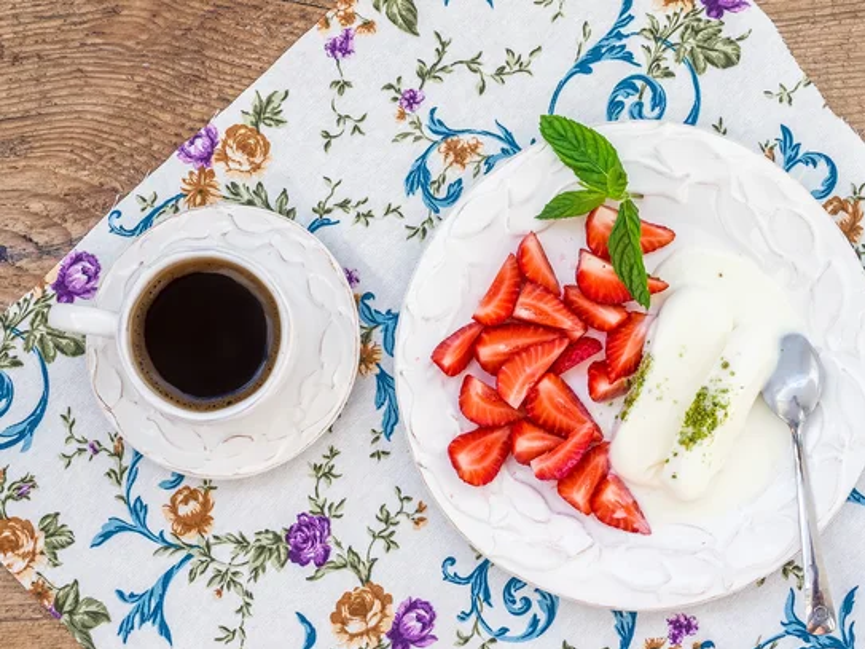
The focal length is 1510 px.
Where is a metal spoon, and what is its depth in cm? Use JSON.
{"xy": [795, 410], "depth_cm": 77.3}
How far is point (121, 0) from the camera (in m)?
0.825
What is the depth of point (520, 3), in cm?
81.7
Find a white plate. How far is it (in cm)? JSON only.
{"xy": [708, 219], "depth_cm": 78.9}
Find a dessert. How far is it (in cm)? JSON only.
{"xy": [706, 385], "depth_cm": 78.0}
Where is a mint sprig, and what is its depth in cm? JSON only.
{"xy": [596, 193], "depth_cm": 76.8}
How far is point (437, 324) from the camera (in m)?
0.787
